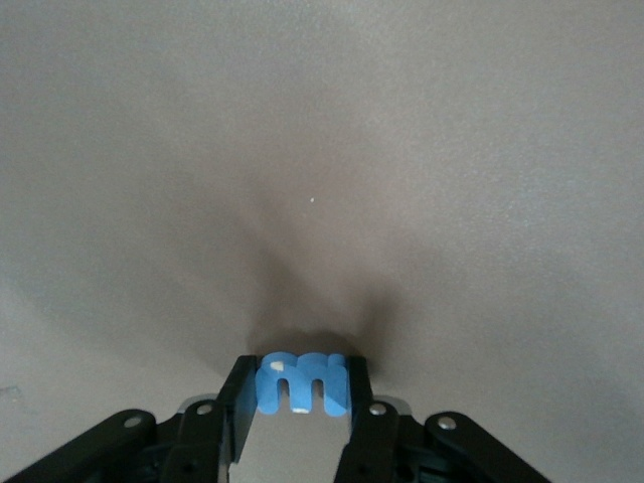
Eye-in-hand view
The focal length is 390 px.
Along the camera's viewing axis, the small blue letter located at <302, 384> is one hundred forty-seven millimetres out.
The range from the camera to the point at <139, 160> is one hundred thirty-nine millimetres.
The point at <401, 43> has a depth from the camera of one hundred twenty-one millimetres.
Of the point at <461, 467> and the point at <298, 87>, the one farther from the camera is the point at <298, 87>.
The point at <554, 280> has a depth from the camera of one hundred thirty-seven millimetres.
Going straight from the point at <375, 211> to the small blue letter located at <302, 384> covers seventy millimetres.
